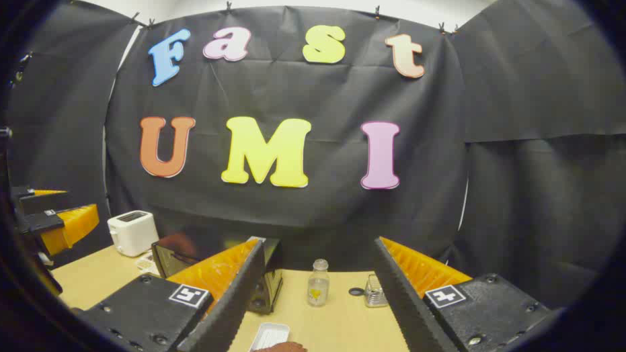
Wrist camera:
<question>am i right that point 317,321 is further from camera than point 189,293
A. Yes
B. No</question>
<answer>A</answer>
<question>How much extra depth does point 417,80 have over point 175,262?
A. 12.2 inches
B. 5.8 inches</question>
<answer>A</answer>
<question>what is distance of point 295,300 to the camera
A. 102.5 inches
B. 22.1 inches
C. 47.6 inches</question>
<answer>B</answer>
